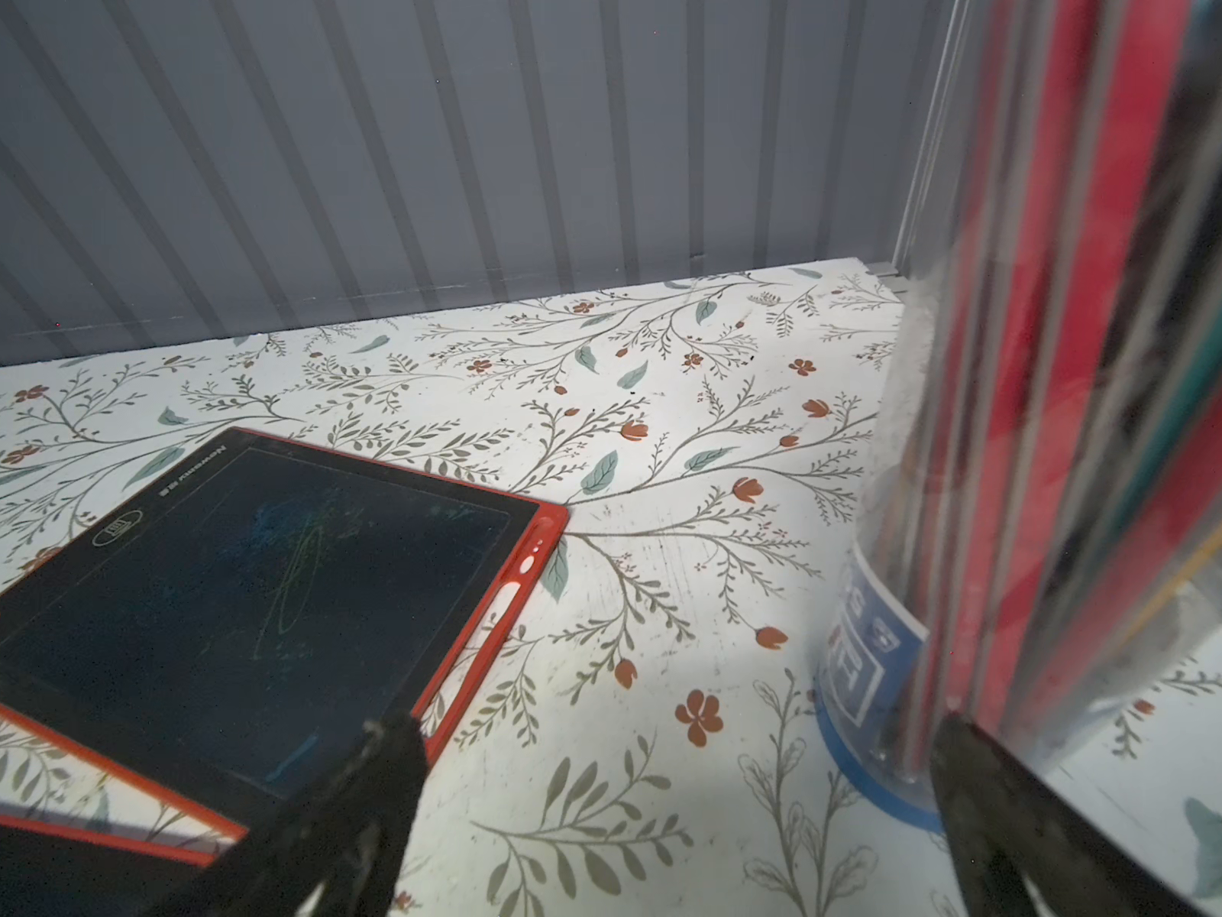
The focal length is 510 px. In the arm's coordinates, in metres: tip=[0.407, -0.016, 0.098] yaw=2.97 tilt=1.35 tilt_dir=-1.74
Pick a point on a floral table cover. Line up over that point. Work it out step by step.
Floral table cover: pixel (635, 781)
Going straight down, the gripper lands at: (690, 880)
Error right in the picture ≈ -0.017 m
Error up in the picture ≈ 0.024 m
Picture right, in the arm's axes = (cos(yaw), sin(yaw)) = (cos(2.97), sin(2.97)) = (-0.985, 0.171)
Picture up, in the arm's axes = (-sin(yaw), cos(yaw)) = (-0.171, -0.985)
Move = error right · picture right + error up · picture up = -0.017 · (-0.985, 0.171) + 0.024 · (-0.171, -0.985) = (0.013, -0.027) m
New position = tip + move = (0.407, -0.016) + (0.013, -0.027) = (0.420, -0.043) m
Distance to move = √(0.013² + (-0.027)²) = 0.030 m
Lined up to begin with (within 0.02 m)? 0.030 ≥ 0.02, so no
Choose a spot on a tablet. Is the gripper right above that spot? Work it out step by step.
Tablet: pixel (268, 606)
Going straight down, the gripper lands at: (690, 880)
Error right in the picture ≈ -0.172 m
Error up in the picture ≈ 0.083 m
Picture right, in the arm's axes = (cos(yaw), sin(yaw)) = (cos(2.97), sin(2.97)) = (-0.985, 0.171)
Picture up, in the arm's axes = (-sin(yaw), cos(yaw)) = (-0.171, -0.985)
Move = error right · picture right + error up · picture up = -0.172 · (-0.985, 0.171) + 0.083 · (-0.171, -0.985) = (0.155, -0.111) m
New position = tip + move = (0.407, -0.016) + (0.155, -0.111) = (0.562, -0.127) m
Distance to move = √(0.155² + (-0.111)²) = 0.191 m
Lined up (within 0.02 m)? 0.191 ≥ 0.02, so no
